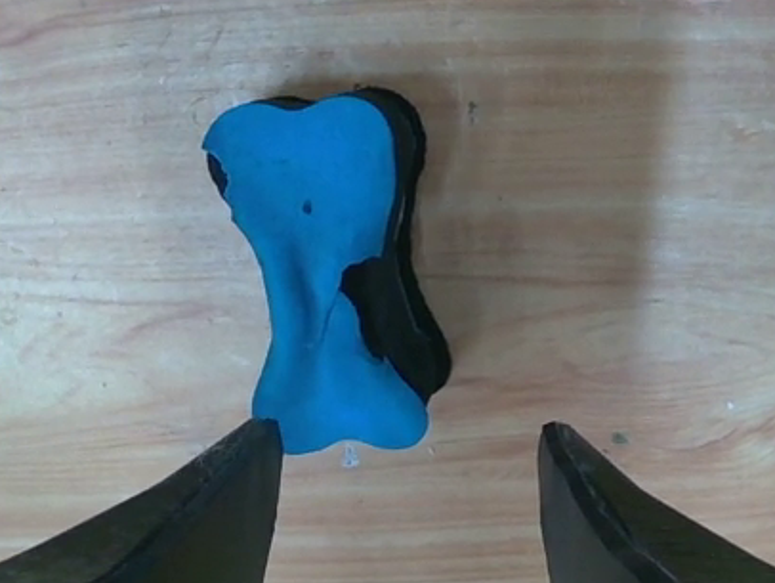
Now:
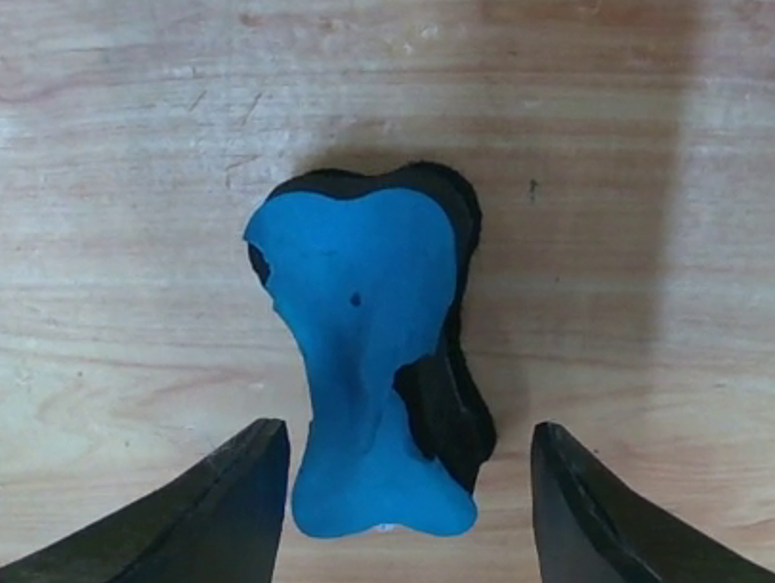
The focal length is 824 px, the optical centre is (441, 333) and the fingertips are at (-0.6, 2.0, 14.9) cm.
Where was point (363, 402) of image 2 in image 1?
[315, 307]
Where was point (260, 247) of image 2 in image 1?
[218, 156]
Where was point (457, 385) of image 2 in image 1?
[408, 300]
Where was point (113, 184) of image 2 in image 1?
[90, 122]
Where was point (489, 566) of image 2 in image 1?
[453, 500]
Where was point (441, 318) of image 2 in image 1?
[385, 220]
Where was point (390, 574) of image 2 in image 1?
[359, 513]
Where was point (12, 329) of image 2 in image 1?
out of view
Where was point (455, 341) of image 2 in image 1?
[405, 257]
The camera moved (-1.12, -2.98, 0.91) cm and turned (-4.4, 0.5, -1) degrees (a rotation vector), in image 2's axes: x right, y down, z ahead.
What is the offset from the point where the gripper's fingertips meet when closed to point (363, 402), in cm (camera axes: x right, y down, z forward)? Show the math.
Match in image 1: (315, 307)
Lens distortion: small
Corrected for the turn = (315, 307) rotated by (4.4, -0.5, 1) degrees = (308, 241)
Parallax in y = 241 - 402 = -161 px
Pixels from centre = 241 - 333 = -92 px
Depth = (focal length · move down - pixels from centre · move ahead) / parallax = (824 · (-2.98) - (-92) · 0.91) / (-161) = (-2455.52 - (-83.72)) / (-161) = -2371.8 / (-161) = 14.7 cm
Right of the camera = (x - centre x) · depth / focal length = (363 - 441) · 14.7 / 824 = -1.4 cm
Down from the camera = (y - centre y) · depth / focal length = (402 - 333) · 14.7 / 824 = 1.2 cm
Offset = (right, down, depth) - fingertips = (-1.4, 1.2, 14.7) - (-0.6, 2.0, 14.9) = (-0.8, -0.8, -0.2) cm
Would closing now pinch that exact spot? yes
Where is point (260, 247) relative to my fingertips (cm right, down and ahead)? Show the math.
Match in image 1: (218, 156)
Lens distortion: small
Corrected for the turn = (218, 156) rotated by (4.4, -0.5, 1) degrees = (209, 84)
Parallax in y = 84 - 247 = -163 px
Pixels from centre = 84 - 333 = -249 px
Depth = (focal length · move down - pixels from centre · move ahead) / parallax = (824 · (-2.98) - (-249) · 0.91) / (-163) = (-2455.52 - (-226.59)) / (-163) = -2228.93 / (-163) = 13.7 cm
Right of the camera = (x - centre x) · depth / focal length = (260 - 441) · 13.7 / 824 = -3.0 cm
Down from the camera = (y - centre y) · depth / focal length = (247 - 333) · 13.7 / 824 = -1.4 cm
Offset = (right, down, depth) - fingertips = (-3.0, -1.4, 13.7) - (-0.6, 2.0, 14.9) = (-2.4, -3.4, -1.2) cm
Would closing now pinch that exact spot? no
